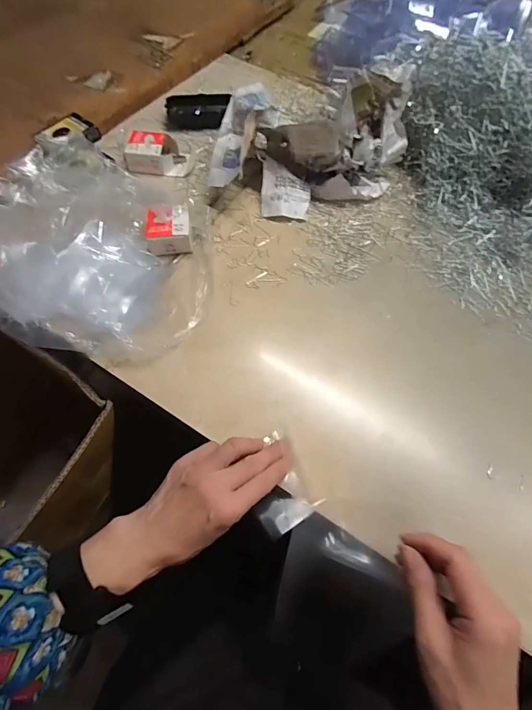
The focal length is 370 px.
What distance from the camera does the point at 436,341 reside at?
0.423 m

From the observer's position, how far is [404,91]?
501mm

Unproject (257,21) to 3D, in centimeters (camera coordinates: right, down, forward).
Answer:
(-1.6, -63.4, 71.3)

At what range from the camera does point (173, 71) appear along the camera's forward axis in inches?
24.91

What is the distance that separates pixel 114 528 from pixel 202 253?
32.3 centimetres

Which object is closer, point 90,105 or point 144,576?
point 144,576

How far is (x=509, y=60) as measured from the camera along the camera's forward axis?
429 millimetres

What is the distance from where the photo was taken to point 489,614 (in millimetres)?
238

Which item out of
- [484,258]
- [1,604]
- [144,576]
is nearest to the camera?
[1,604]

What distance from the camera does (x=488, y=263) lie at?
0.475 m

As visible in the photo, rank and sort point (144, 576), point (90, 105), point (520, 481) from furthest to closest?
point (90, 105)
point (520, 481)
point (144, 576)

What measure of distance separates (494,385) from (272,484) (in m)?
0.257

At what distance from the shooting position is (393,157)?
1.693ft

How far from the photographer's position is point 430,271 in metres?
0.470

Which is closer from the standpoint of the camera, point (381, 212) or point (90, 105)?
point (381, 212)

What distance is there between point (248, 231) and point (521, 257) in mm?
348

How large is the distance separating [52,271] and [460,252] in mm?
496

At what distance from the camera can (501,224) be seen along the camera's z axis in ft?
1.583

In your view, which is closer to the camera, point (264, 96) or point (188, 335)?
point (188, 335)

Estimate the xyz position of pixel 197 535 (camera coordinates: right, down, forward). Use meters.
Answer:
(-0.056, 0.146, 0.303)

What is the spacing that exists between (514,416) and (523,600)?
162 millimetres

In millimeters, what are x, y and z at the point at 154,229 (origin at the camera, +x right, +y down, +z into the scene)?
(-136, -153, 459)

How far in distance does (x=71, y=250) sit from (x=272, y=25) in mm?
670
